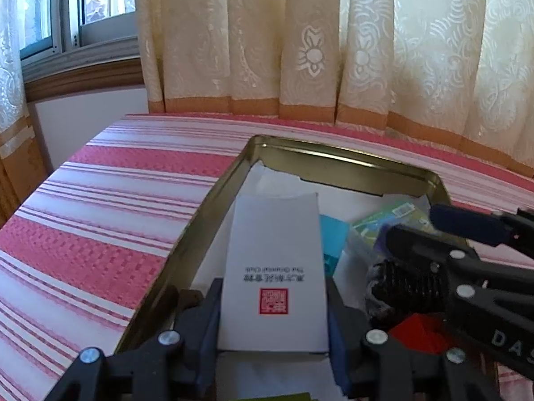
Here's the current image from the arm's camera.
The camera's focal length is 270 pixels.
For the pink striped cloth located at 60,281 to be centred across the width of the image, it must move to the right.
Distance to the camera of the white box located at 274,303, compared with the pink striped cloth located at 60,281: closer.
To place the white box located at 274,303 at the pink striped cloth located at 60,281, the robot would have to move it horizontally to the left in the image.
